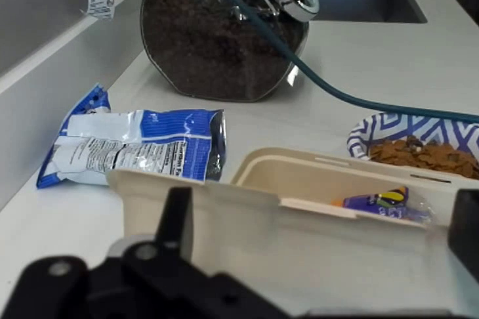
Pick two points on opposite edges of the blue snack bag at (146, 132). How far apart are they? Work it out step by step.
Real size ~ 17.1 cm
Opposite edges: (57, 136), (224, 129)
Size in the image = sqrt((224 - 57)**2 + (136 - 129)**2) = 167 px
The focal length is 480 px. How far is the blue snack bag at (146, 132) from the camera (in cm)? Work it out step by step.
Depth = focal length * real size / size in the image = 480 * 17.1 / 167 = 49.1 cm
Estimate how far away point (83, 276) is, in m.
0.106
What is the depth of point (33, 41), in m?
0.515
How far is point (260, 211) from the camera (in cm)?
17.9
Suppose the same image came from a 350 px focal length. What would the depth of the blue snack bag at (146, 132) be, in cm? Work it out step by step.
Depth = focal length * real size / size in the image = 350 * 17.1 / 167 = 35.8 cm
